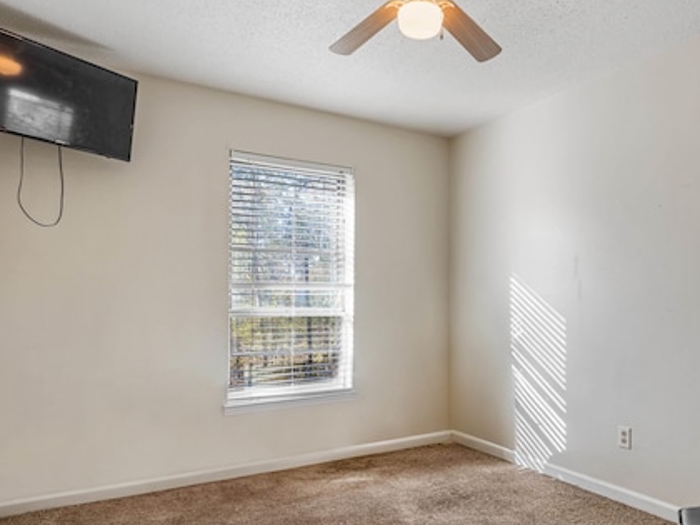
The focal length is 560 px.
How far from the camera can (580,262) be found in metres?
3.38

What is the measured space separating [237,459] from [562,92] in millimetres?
3203

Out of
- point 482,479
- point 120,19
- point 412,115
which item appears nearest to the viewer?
point 120,19

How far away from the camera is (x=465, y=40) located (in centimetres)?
238

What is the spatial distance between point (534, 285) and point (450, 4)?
210 centimetres

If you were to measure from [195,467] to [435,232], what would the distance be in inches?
98.1

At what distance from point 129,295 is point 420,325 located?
7.09ft

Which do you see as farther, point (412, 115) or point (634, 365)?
point (412, 115)

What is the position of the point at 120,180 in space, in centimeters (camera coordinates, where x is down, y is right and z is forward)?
(-48, -135, 346)

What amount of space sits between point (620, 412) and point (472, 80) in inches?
85.5

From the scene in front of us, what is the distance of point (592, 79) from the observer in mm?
3338

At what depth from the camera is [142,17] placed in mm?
2854

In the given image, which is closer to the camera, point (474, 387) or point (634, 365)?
point (634, 365)

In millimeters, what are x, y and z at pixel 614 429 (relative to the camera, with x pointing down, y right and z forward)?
(975, 1545, 3094)

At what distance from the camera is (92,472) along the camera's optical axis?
328 centimetres

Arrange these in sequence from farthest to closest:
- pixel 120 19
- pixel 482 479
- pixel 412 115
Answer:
1. pixel 412 115
2. pixel 482 479
3. pixel 120 19

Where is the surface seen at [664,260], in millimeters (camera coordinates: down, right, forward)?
(-9, 1698, 2884)

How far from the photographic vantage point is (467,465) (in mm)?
3790

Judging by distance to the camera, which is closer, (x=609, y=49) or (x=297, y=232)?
(x=609, y=49)

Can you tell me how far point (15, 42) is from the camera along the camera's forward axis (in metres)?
2.81

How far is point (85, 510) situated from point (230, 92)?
2656mm

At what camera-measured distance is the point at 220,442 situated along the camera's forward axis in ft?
12.0

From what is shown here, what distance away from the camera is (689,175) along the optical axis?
2787 mm
